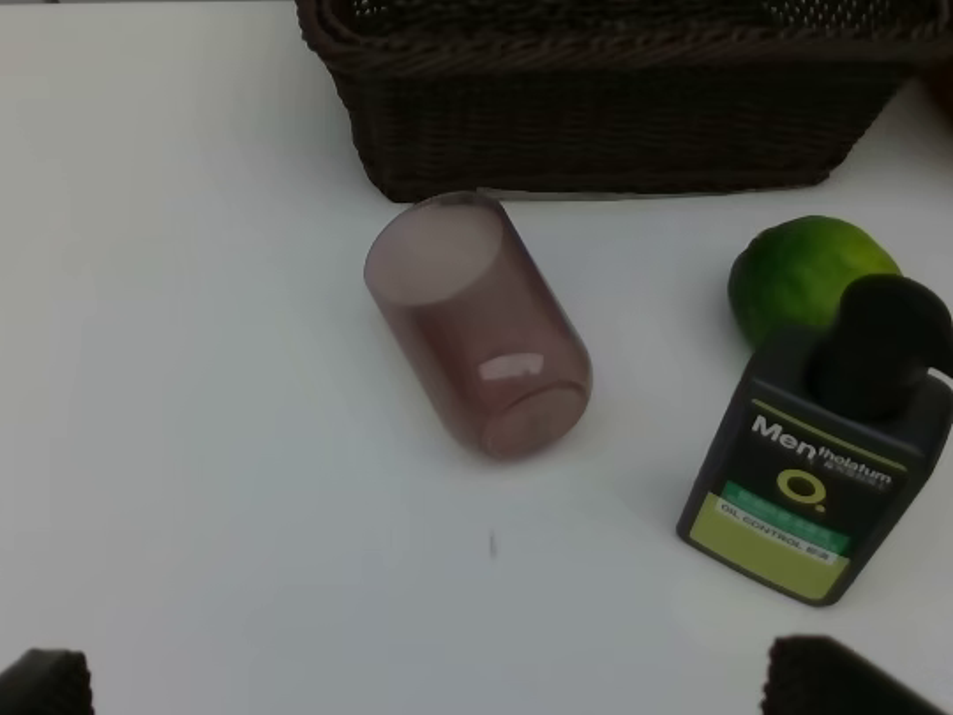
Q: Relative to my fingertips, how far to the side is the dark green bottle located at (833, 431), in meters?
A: Right by 0.131 m.
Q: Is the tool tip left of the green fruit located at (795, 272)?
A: Yes.
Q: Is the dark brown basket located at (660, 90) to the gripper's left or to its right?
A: Right.
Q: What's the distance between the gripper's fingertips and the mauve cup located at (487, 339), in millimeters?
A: 289 mm.
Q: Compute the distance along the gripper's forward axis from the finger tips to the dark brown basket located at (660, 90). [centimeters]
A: 38.6 cm.
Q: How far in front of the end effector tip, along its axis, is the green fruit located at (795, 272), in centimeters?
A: 32.7 cm.
